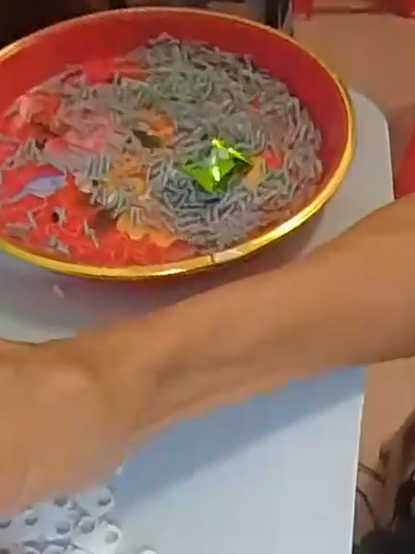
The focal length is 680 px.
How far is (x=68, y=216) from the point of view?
0.359 meters

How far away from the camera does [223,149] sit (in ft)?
1.227

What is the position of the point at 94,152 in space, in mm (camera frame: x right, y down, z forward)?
(-65, -71, 396)

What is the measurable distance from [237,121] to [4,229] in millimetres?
150

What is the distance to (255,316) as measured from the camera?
9.83 inches

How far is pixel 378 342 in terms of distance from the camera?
0.277m

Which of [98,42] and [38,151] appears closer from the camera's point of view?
[38,151]

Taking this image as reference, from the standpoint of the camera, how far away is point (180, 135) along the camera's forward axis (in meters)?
0.398

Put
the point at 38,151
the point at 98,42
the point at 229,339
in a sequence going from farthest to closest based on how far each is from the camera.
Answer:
the point at 98,42 → the point at 38,151 → the point at 229,339

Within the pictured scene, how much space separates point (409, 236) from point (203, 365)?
103mm

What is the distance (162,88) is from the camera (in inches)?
16.78

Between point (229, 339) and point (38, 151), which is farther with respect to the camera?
point (38, 151)

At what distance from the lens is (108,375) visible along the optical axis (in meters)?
0.215

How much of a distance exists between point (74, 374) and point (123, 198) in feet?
0.575

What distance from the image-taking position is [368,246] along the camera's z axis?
27.6 cm

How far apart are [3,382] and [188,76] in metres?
0.283

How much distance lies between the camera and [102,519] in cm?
25.4

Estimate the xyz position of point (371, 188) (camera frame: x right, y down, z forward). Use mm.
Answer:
(108, -58, 449)

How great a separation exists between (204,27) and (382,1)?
92.44 inches

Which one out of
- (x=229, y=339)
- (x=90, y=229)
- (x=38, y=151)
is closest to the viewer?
(x=229, y=339)

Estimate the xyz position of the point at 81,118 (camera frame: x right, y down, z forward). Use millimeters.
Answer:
(-76, -94, 414)

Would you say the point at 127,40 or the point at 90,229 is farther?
the point at 127,40

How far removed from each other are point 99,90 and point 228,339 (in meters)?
0.244
